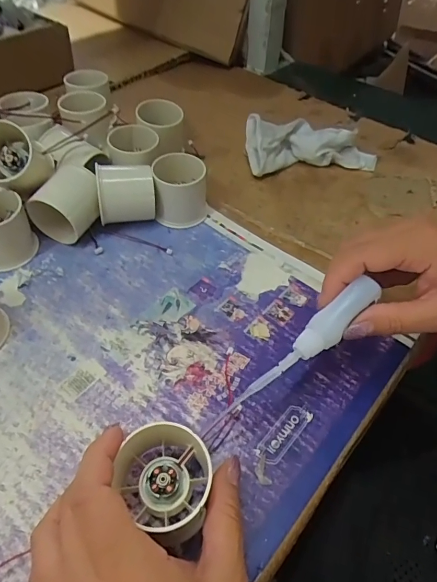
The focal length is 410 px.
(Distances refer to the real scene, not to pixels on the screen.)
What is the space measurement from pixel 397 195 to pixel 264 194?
150 millimetres

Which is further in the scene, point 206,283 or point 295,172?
point 295,172

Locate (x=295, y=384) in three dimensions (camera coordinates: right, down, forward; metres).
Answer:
(0.056, 0.068, 0.295)

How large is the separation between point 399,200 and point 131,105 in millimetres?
369

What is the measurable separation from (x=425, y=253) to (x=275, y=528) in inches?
7.29

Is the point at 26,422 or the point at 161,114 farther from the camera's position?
the point at 161,114

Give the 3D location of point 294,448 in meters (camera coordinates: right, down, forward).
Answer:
(0.050, 0.103, 0.265)

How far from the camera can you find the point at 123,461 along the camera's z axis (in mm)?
232

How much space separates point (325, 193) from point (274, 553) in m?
0.350

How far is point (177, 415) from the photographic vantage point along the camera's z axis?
276 mm

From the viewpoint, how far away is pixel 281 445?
0.872 feet

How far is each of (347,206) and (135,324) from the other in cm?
25.9

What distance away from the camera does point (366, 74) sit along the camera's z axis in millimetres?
929

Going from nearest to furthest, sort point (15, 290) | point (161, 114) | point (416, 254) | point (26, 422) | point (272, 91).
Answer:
point (416, 254), point (26, 422), point (15, 290), point (161, 114), point (272, 91)

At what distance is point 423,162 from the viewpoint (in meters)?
0.500

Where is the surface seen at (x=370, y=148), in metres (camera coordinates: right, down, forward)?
(0.196, -0.183, 0.522)

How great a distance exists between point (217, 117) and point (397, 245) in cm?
36.3

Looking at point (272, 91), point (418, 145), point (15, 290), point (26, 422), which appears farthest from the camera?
point (272, 91)

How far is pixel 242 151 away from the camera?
489 mm

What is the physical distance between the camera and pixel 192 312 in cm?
33.5

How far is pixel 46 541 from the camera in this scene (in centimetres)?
19.3

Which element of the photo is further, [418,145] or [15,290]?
[418,145]

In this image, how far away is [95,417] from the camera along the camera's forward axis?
0.900 feet
